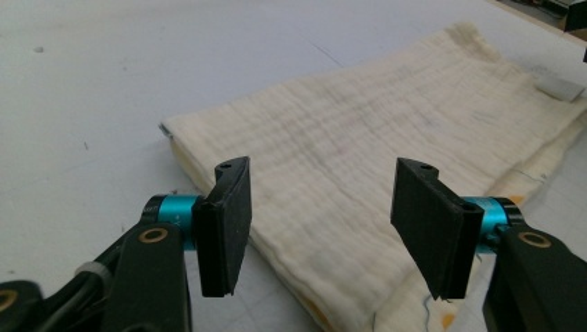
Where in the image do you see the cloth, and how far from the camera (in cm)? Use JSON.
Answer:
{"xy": [386, 139], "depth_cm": 19.8}

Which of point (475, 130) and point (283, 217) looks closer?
point (283, 217)

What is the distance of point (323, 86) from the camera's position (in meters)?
0.205

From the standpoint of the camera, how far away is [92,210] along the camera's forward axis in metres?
0.136

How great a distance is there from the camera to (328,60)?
25.1 centimetres

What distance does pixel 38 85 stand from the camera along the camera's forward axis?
18.1cm

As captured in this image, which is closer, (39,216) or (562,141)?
(39,216)

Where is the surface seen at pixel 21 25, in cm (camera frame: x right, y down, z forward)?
(-19.8, -10.2, 21.7)

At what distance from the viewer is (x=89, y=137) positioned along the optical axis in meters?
0.162

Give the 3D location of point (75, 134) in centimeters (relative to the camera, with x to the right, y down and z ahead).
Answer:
(-11.8, -1.7, 16.2)

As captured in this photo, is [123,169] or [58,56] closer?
[123,169]

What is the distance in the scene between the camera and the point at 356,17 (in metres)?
0.316

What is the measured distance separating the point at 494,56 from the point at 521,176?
0.500 ft

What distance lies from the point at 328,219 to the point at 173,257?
99 mm

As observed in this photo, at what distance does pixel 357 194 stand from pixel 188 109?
0.377 feet

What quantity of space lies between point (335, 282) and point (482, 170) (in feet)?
0.435

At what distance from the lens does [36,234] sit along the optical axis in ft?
0.412

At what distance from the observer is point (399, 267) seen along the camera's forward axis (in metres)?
0.136
